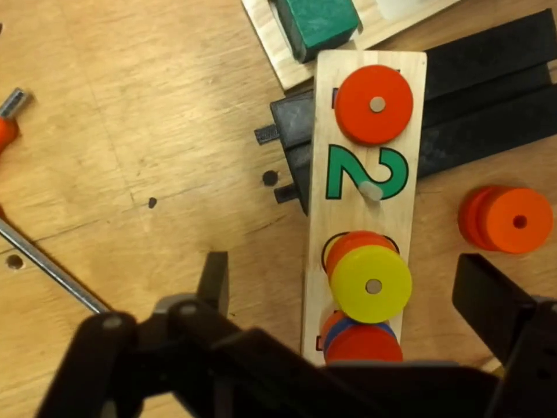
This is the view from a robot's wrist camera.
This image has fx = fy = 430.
### How much further from the lens than pixel (57, 383) is pixel (171, 287), in cm? Roughly is fine.
17 centimetres

### Work out how far the small wooden number board at pixel (390, 217) is from the camera's viewpoint. Report lengths in cm. Roughly is fine.
22 centimetres

### Need to know the nearer one: pixel (267, 276) or pixel (424, 366).
pixel (424, 366)

### Depth to pixel (492, 227), please. Report lengths in cm. Roughly is fine.
23 centimetres

### How far from the camera would you say pixel (234, 39) is, in cm? Roughly is fine.
24 centimetres

